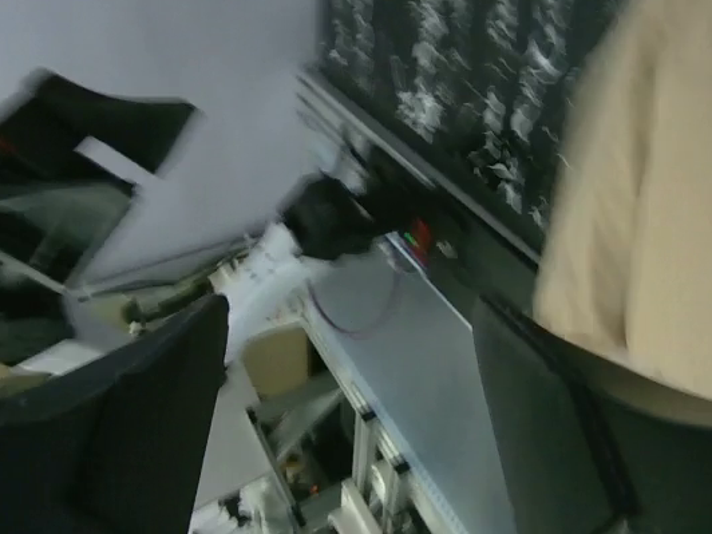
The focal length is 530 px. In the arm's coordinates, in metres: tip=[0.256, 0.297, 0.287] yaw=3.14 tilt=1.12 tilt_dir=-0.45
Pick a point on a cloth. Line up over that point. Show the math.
Cloth: at (681, 171)
Spot straight below the gripper: right of the picture
Offset right in the picture ≈ -0.057 m
Offset up in the picture ≈ -0.026 m
Picture right, in the arm's axes = (cos(yaw), sin(yaw)) = (cos(3.14), sin(3.14)) = (-1.000, 0.002)
Picture up, in the arm's axes = (-sin(yaw), cos(yaw)) = (-0.002, -1.000)
Move = offset right × picture right + offset up × picture up = -0.057 × (-1.000, 0.002) + (-0.026) × (-0.002, -1.000) = (0.057, 0.026) m
Target = tip + move = (0.256, 0.297) + (0.057, 0.026) = (0.313, 0.323) m
Length of the move = √(0.057² + 0.026²) = 0.063 m
Lined up to begin with (within 0.02 m)? 0.063 ≥ 0.02, so no
